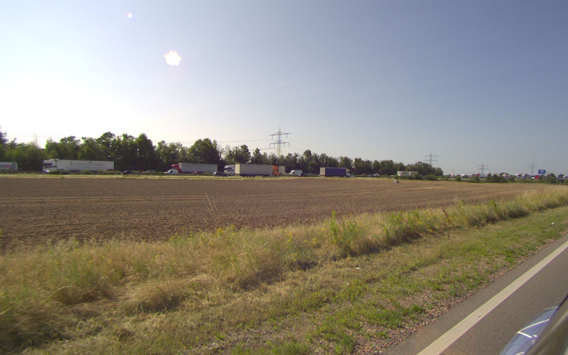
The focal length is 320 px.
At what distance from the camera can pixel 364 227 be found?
8899mm

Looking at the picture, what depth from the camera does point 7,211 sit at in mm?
12938

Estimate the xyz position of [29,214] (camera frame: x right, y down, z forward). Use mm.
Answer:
(-10239, 1425, 12459)

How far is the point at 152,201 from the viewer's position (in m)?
20.5

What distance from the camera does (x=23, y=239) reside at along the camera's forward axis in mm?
7935

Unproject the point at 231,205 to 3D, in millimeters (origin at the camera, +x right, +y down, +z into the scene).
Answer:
(-3295, 1705, 20003)

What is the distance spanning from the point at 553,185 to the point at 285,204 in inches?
706

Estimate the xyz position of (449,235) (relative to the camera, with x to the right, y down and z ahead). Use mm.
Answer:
(4453, 1512, 8810)

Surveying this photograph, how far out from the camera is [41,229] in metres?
9.19

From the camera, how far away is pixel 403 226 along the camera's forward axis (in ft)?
27.5

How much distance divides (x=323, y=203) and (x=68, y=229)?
1737 cm

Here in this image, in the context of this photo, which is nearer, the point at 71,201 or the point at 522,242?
the point at 522,242

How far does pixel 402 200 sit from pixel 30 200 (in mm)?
28638

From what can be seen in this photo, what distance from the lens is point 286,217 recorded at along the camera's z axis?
48.7 ft

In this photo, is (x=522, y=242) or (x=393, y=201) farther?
(x=393, y=201)

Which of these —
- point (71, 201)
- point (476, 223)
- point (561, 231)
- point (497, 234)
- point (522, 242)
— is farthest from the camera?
point (71, 201)

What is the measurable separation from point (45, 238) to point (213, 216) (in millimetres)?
6515

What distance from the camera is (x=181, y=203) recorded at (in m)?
20.4

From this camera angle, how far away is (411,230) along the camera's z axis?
8.42m

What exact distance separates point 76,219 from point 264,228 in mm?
7140

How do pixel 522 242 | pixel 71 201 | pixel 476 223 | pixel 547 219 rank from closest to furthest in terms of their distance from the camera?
pixel 522 242 < pixel 476 223 < pixel 547 219 < pixel 71 201

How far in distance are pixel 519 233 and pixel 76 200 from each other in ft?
74.5

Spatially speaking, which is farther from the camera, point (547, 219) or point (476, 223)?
point (547, 219)
